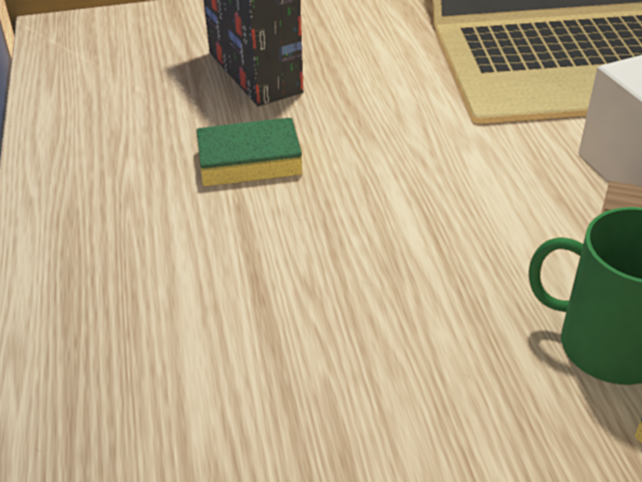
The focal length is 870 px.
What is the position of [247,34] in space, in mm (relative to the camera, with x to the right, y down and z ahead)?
(-82, -229, 963)

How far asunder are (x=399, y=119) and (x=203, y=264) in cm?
30.9

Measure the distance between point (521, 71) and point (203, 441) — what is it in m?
0.61

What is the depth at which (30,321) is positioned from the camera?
761mm

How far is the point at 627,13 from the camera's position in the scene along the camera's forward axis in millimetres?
1139

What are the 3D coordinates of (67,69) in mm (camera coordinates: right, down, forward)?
(-318, -215, 1084)

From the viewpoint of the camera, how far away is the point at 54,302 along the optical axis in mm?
778

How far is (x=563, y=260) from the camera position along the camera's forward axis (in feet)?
2.66

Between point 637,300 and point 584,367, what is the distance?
91 mm

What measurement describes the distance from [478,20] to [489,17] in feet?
0.04

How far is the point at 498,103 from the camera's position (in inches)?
38.81

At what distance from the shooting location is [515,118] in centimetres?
97.5

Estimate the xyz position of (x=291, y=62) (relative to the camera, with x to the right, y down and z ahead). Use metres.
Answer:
(-0.034, -0.204, 0.997)

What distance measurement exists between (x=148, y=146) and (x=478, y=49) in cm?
42.3

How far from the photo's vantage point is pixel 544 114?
976mm

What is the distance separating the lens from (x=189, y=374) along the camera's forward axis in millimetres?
714

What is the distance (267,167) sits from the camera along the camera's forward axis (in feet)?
2.94

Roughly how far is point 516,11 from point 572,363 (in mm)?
575
